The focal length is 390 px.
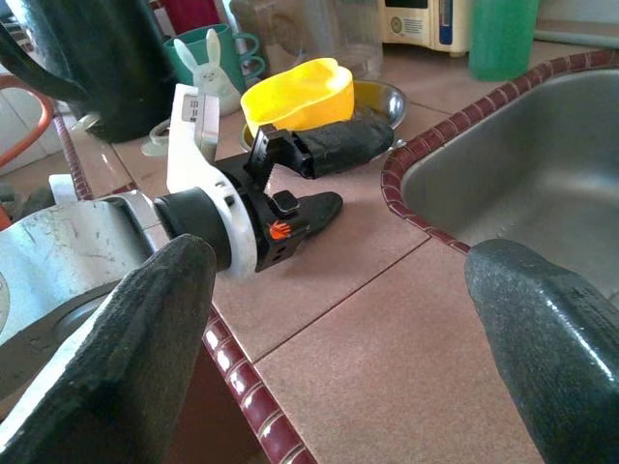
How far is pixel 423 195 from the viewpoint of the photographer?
35.5cm

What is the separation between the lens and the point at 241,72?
48.0cm

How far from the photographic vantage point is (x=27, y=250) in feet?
0.53

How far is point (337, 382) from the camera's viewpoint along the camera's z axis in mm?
192

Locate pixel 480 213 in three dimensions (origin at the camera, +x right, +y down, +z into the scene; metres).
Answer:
(0.192, -0.015, 0.431)

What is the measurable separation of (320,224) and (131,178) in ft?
0.84

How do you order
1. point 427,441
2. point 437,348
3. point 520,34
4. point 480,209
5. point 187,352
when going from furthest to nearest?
1. point 480,209
2. point 520,34
3. point 437,348
4. point 427,441
5. point 187,352

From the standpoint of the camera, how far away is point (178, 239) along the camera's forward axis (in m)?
0.09

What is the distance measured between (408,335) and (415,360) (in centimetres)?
1.4

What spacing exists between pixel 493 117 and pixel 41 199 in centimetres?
65.3

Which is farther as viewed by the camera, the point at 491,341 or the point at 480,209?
the point at 480,209

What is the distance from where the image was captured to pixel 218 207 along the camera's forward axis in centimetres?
19.8

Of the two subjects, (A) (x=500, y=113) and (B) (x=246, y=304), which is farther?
(A) (x=500, y=113)

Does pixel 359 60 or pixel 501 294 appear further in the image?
pixel 359 60

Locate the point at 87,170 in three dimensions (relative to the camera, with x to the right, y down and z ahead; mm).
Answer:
(-269, -67, 464)

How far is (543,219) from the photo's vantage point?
0.44 metres

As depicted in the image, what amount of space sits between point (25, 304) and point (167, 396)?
0.12 meters

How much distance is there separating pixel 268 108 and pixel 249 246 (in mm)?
212

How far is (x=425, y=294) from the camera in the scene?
0.22 metres

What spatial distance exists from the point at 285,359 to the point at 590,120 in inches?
16.61

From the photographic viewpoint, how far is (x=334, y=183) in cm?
32.5

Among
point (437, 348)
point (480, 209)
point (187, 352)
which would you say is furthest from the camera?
point (480, 209)

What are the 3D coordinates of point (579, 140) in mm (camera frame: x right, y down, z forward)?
(303, -96, 429)
